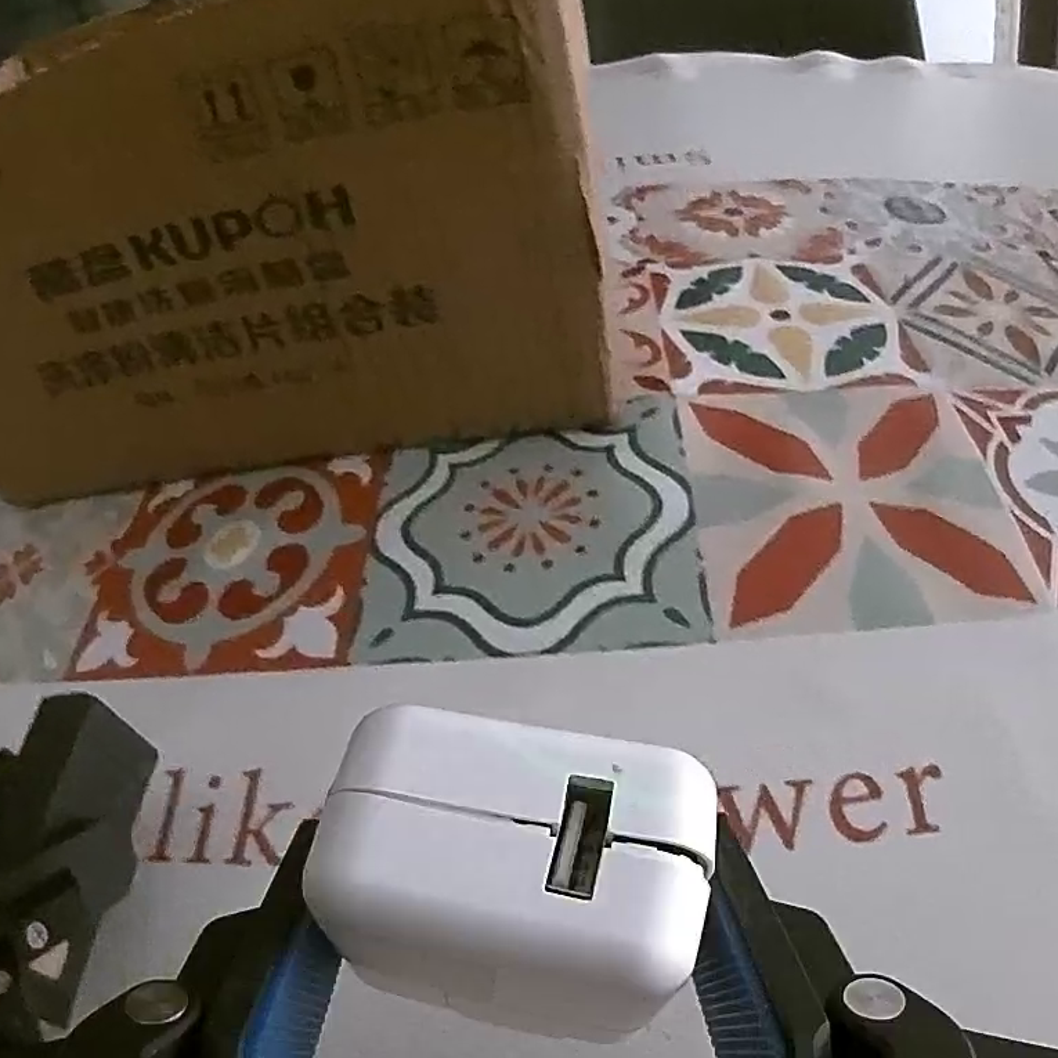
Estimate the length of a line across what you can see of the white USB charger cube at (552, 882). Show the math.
Physical size ≈ 4.1 cm
Opposite edges: (315, 843), (707, 908)
Size in the image = √((707 − 315)² + (908 − 843)²) = 397 px
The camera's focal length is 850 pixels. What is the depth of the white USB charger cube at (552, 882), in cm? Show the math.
Distance = focal length × physical size / size in the image = 850 × 4.1 / 397 = 8.8 cm
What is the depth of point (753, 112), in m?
0.449
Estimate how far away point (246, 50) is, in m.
0.160
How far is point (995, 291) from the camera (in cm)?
28.2
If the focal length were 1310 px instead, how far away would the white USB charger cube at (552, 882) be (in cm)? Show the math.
Distance = focal length × physical size / size in the image = 1310 × 4.1 / 397 = 13.5 cm
